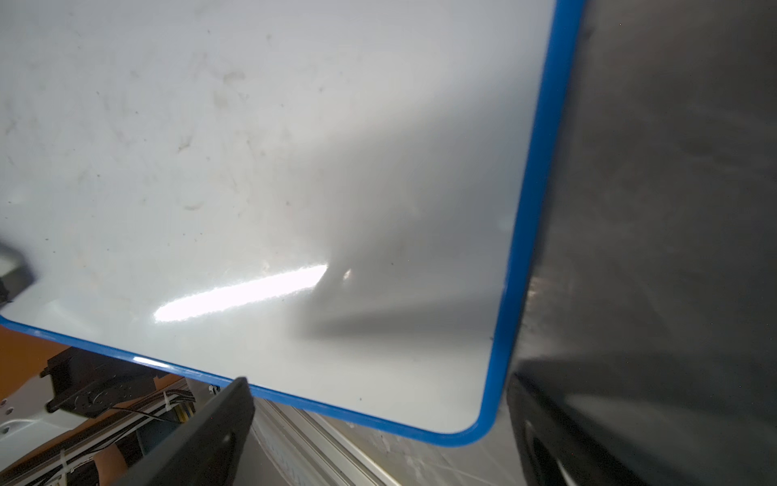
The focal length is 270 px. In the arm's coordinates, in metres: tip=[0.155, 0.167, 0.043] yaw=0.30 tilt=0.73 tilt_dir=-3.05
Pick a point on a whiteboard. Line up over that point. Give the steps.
Whiteboard: pixel (263, 166)
Spot straight below the gripper: (426, 351)
Error right in the image ≈ -0.055 m
Error up in the image ≈ 0.069 m
Image right, in the arm's axes = (cos(yaw), sin(yaw)) = (cos(0.30), sin(0.30)) = (0.955, 0.296)
Image up, in the arm's axes = (-sin(yaw), cos(yaw)) = (-0.296, 0.955)
Move = error right × image right + error up × image up = -0.055 × (0.955, 0.296) + 0.069 × (-0.296, 0.955) = (-0.073, 0.050) m
Target = tip + move = (0.155, 0.167) + (-0.073, 0.050) = (0.082, 0.217) m
Length of the move = √((-0.073)² + 0.050²) = 0.088 m
Lined up before the move (within 0.02 m)? 0.088 ≥ 0.02, so no
